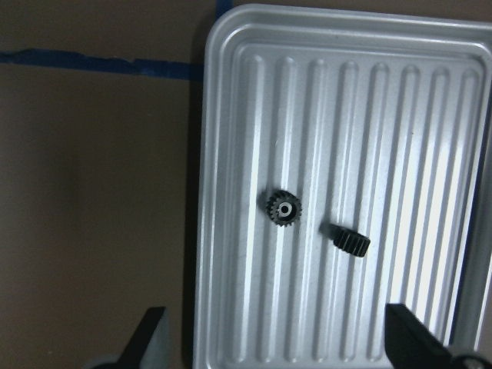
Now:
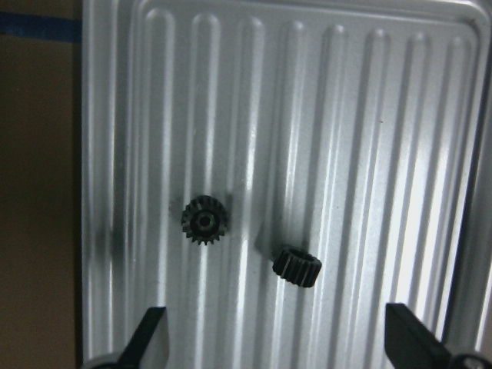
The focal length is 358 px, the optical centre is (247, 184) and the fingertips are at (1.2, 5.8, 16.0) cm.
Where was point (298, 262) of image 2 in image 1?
[356, 237]
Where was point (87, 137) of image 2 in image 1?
[204, 149]
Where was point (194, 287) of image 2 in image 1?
[272, 259]
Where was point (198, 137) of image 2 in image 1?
[278, 148]
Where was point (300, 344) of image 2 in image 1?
[350, 302]
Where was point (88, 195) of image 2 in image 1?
[203, 191]
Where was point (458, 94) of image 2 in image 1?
[469, 112]
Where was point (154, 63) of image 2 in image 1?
[248, 94]
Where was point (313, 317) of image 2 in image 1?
[360, 281]
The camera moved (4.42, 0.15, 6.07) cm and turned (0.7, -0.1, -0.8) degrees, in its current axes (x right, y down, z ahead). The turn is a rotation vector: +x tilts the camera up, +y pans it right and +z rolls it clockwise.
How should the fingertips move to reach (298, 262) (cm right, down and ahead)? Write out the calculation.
In image 1: (356, 237)
Lens distortion: small
Corrected for the turn = (356, 237) rotated by (-0.7, 0.1, 0.8) degrees = (356, 243)
Shift in x = 356 − 298 = 58 px
Pixels from centre = 356 − 247 = 109 px
Depth = (focal length × move right − pixels from centre × move ahead) / shift = (358 × 4.42 − 109 × 6.07) / 58 = (1582.36 − 661.63) / 58 = 920.73 / 58 = 15.9 cm
Right of the camera = (x − centre x) × depth / focal length = (298 − 247) × 15.9 / 358 = 2.3 cm
Down from the camera = (y − centre y) × depth / focal length = (262 − 184) × 15.9 / 358 = 3.5 cm
Offset = (right, down, depth) − fingertips = (2.3, 3.5, 15.9) − (1.2, 5.8, 16.0) = (1.1, -2.3, -0.1) cm
Is that point where the fingertips would close? no
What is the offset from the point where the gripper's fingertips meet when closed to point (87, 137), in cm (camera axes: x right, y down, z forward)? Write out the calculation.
In image 1: (204, 149)
Lens distortion: small
Corrected for the turn = (204, 149) rotated by (-0.7, 0.1, 0.8) degrees = (205, 153)
Shift in x = 205 − 87 = 118 px
Pixels from centre = 205 − 247 = -42 px
Depth = (focal length × move right − pixels from centre × move ahead) / shift = (358 × 4.42 − (-42) × 6.07) / 118 = (1582.36 − (-254.94)) / 118 = 1837.3 / 118 = 15.6 cm
Right of the camera = (x − centre x) × depth / focal length = (87 − 247) × 15.6 / 358 = -7.0 cm
Down from the camera = (y − centre y) × depth / focal length = (137 − 184) × 15.6 / 358 = -2.0 cm
Offset = (right, down, depth) − fingertips = (-7.0, -2.0, 15.6) − (1.2, 5.8, 16.0) = (-8.2, -7.8, -0.4) cm
Is that point where the fingertips would close? no
